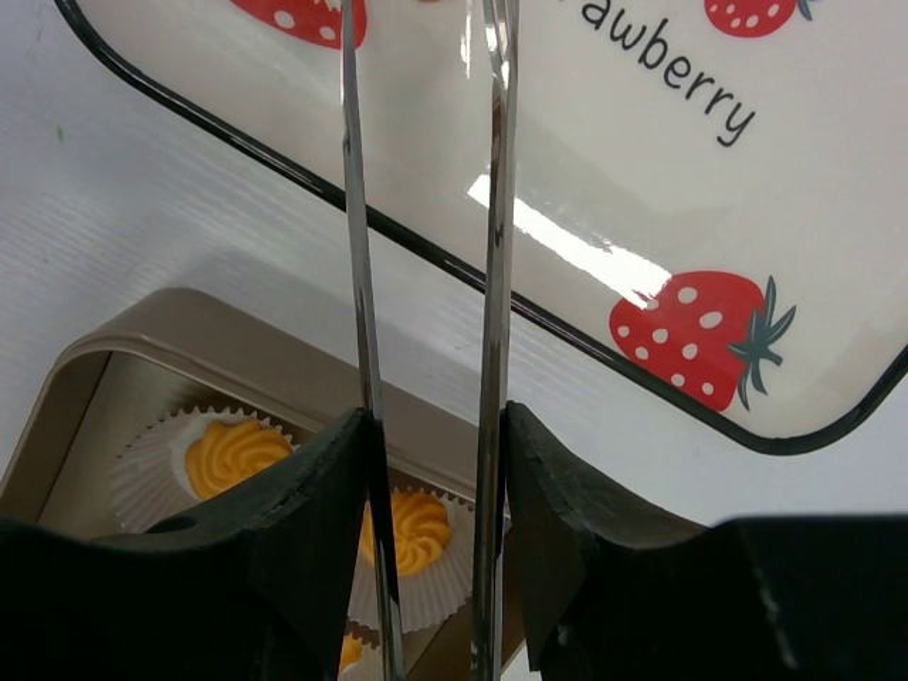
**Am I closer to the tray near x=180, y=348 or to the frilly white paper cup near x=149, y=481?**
The answer is the tray.

